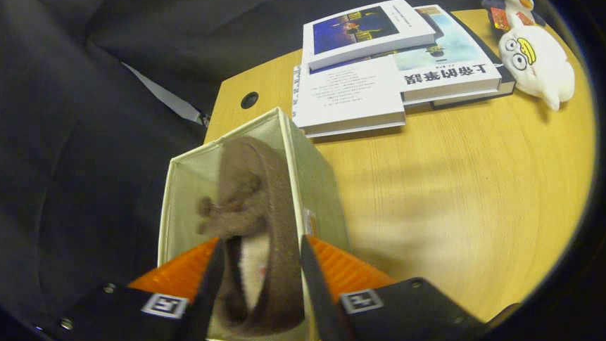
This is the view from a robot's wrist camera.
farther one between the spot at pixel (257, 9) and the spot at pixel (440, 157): the spot at pixel (257, 9)
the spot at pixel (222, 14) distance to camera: 49.2 cm
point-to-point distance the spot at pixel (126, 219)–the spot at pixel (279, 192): 78.3 cm
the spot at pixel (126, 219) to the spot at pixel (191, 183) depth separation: 33.3 cm
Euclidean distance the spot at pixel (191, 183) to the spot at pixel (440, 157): 37.0 cm
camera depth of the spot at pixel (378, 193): 33.2 cm
